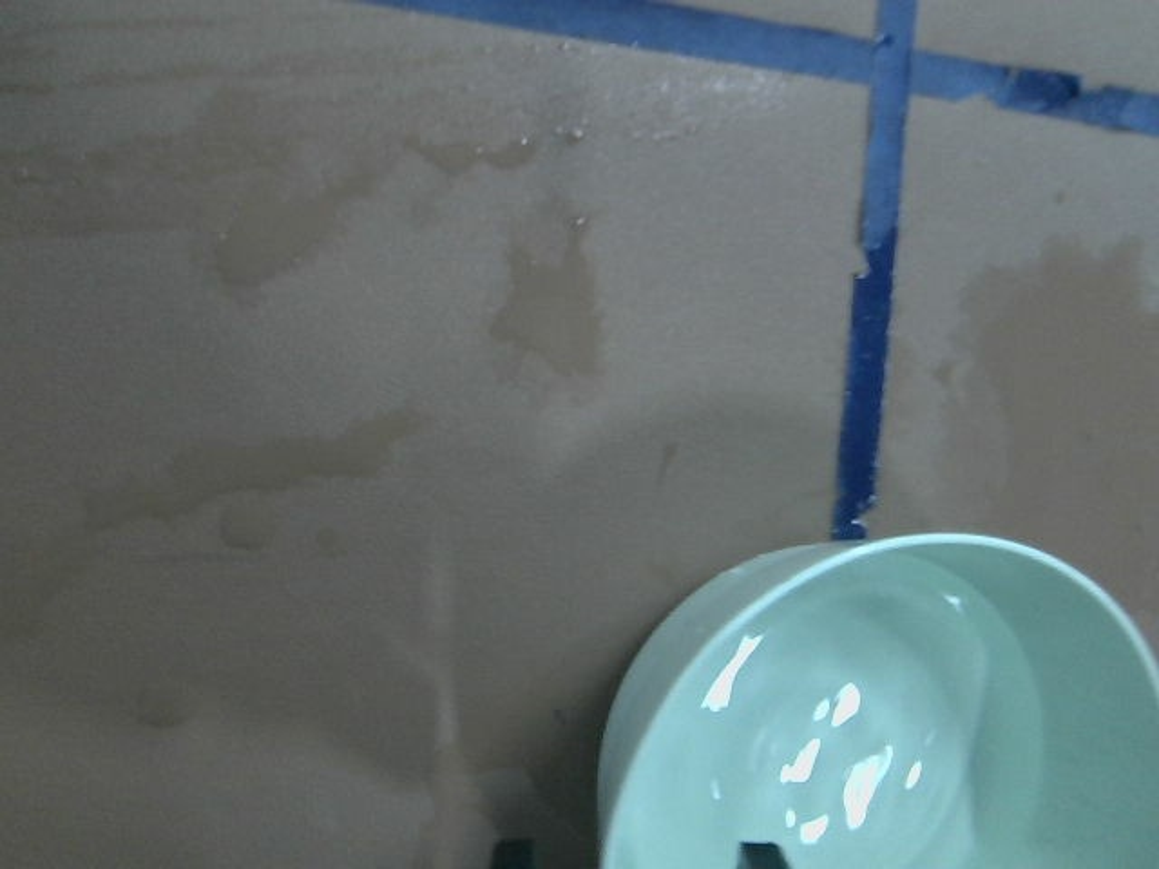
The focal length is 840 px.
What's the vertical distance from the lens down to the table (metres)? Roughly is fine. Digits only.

0.17

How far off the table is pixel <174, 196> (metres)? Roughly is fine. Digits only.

0.00

